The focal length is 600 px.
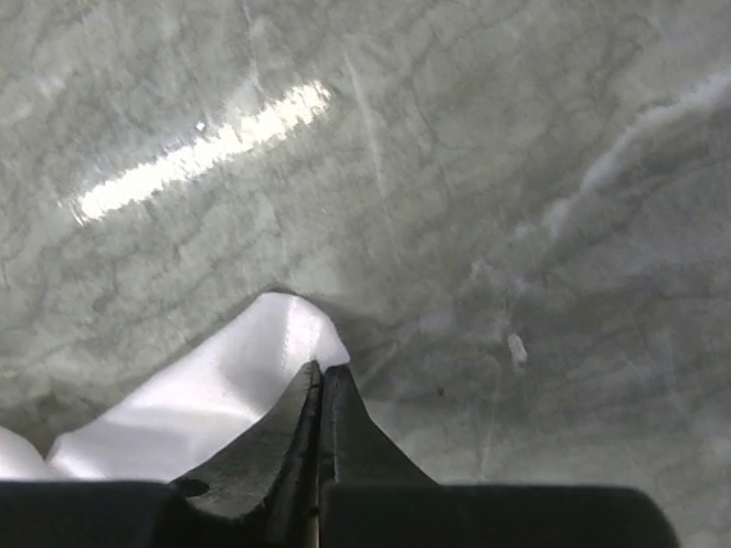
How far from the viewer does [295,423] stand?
101 mm

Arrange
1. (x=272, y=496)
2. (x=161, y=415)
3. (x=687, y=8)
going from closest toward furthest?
(x=272, y=496) < (x=687, y=8) < (x=161, y=415)

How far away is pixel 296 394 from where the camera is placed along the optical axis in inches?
4.64

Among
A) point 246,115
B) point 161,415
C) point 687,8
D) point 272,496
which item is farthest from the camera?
point 161,415

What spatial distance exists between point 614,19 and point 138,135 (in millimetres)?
105

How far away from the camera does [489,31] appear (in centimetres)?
12.0

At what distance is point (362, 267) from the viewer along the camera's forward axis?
140 mm

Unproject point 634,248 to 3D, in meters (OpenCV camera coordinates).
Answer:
(0.056, -0.005, 0.127)

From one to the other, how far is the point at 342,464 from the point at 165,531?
2.03 inches

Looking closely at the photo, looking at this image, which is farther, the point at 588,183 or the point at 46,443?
the point at 46,443

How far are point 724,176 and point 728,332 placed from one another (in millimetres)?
33

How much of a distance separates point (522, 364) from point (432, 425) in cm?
2.8

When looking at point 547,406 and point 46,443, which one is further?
point 46,443

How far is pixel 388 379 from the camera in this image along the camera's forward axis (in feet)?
0.485

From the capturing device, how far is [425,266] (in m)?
0.137

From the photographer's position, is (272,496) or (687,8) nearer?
(272,496)

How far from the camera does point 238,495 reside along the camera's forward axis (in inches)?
2.75

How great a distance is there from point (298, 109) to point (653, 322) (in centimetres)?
9.0

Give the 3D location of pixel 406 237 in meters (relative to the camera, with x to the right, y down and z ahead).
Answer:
(0.009, -0.008, 0.136)

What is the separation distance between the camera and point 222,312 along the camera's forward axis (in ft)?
0.497

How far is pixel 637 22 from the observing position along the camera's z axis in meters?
0.115

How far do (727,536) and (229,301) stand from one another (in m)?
0.134

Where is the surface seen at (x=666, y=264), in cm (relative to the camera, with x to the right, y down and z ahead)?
(6.3, -0.2, 12.7)
